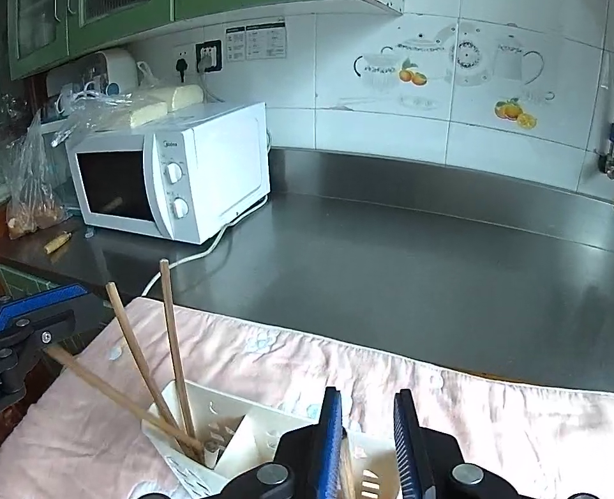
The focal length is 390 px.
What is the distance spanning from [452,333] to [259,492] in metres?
0.53

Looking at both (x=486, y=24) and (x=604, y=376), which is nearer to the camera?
(x=604, y=376)

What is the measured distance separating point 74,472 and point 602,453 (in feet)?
2.05

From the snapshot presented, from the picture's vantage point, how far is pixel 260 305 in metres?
0.62

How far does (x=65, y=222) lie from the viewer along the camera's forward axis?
3.287ft

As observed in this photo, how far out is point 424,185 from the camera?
2.978ft

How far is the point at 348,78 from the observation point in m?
0.88

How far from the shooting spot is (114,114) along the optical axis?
0.79 m

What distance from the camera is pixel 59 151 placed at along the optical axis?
999 mm

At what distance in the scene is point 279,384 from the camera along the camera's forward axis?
467mm

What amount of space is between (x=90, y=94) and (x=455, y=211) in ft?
3.05

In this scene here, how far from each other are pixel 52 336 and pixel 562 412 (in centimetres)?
51.5

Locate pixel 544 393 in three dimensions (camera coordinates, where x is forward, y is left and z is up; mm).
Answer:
(408, -300, -178)

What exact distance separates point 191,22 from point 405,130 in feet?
1.81

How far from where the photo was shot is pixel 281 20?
86.0 centimetres

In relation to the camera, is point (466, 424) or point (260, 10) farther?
point (260, 10)

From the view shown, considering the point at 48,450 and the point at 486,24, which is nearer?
the point at 48,450

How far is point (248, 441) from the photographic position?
0.28 meters

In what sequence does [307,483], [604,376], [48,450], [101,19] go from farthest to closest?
[101,19]
[604,376]
[48,450]
[307,483]

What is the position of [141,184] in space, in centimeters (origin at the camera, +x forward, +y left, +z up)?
(78.9, 35.8, 14.7)

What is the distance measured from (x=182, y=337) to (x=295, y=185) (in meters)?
0.59

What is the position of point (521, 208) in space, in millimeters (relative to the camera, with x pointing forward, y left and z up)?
(830, -501, 110)

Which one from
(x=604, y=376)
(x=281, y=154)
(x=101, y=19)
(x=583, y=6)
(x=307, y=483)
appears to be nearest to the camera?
(x=307, y=483)
